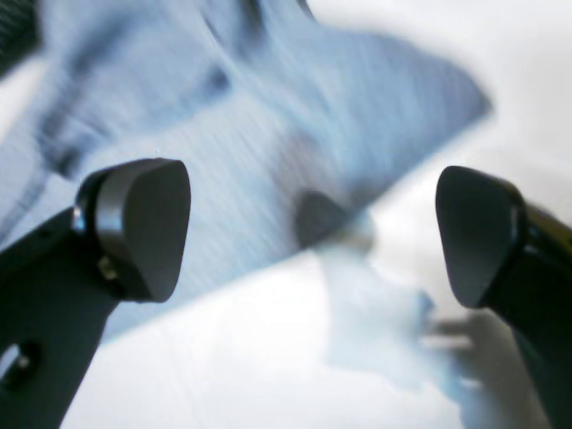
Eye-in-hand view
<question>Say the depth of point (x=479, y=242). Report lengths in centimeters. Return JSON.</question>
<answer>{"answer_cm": 6.8}</answer>
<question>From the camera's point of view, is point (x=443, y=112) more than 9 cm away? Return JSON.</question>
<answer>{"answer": true}</answer>
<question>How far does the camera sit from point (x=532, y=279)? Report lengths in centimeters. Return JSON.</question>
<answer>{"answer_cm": 5.8}</answer>
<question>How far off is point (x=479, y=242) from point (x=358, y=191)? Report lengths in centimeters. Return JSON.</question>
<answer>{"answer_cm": 10.9}</answer>
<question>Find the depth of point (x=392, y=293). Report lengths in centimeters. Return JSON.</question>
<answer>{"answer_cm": 16.4}</answer>
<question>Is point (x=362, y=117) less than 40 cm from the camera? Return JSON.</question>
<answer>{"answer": true}</answer>
